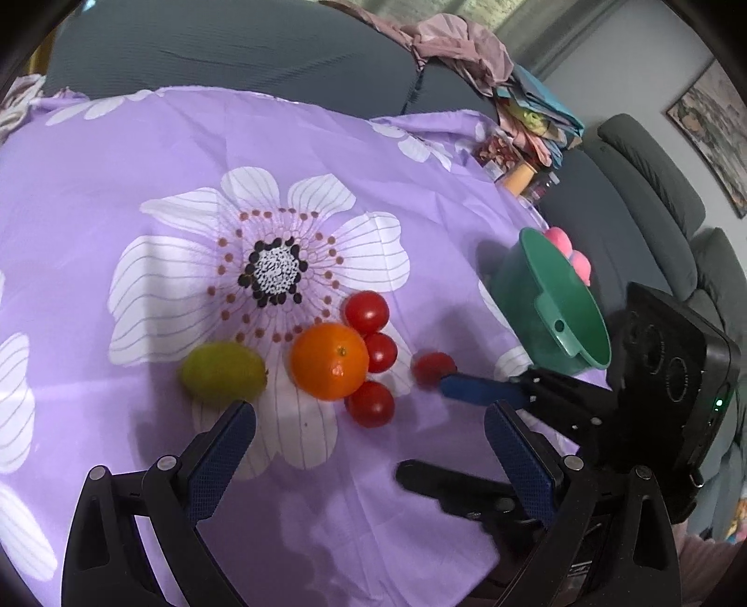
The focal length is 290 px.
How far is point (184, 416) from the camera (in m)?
0.111
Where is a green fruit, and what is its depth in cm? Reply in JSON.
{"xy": [223, 372], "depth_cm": 12.3}
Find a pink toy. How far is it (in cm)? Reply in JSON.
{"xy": [581, 265], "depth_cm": 57.9}
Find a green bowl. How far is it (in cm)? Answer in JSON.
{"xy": [551, 308], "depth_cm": 23.3}
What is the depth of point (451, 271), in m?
0.267
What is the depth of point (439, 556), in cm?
12.8
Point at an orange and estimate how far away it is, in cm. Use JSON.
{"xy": [328, 362], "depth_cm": 14.8}
